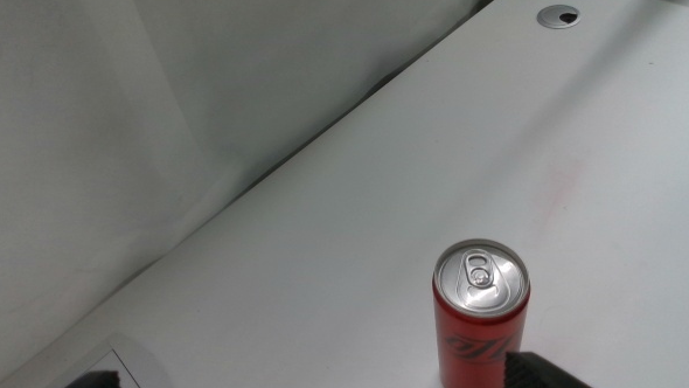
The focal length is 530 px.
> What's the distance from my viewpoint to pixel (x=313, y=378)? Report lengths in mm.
about 423mm
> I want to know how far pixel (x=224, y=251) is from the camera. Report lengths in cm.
about 50.8cm
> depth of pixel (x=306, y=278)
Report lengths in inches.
about 18.6in
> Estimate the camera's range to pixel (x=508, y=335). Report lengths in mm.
about 296mm
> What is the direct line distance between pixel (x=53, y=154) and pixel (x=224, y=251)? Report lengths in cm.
about 17.8cm
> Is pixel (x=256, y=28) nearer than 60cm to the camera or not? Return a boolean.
true
